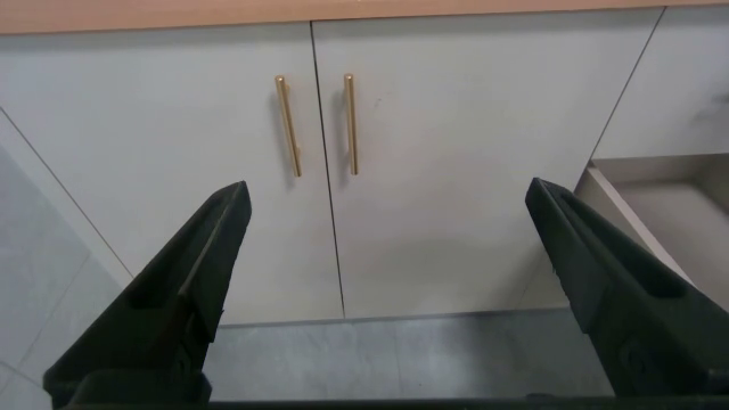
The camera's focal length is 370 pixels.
* **distance camera to the spot at <81, 30>:** 383 millimeters.
* **the spot at <327, 219> depth value:** 601 millimeters.
* **the spot at <76, 50> distance from lens:** 398 millimeters.
* **more distant: the spot at <482, 207> or the spot at <484, 325>:** The spot at <484, 325>.
* **farther from camera (the spot at <351, 97> vs the spot at <539, 342>):** The spot at <539, 342>.
* **distance the spot at <484, 325> to the spot at <327, 219>:** 570 millimeters.
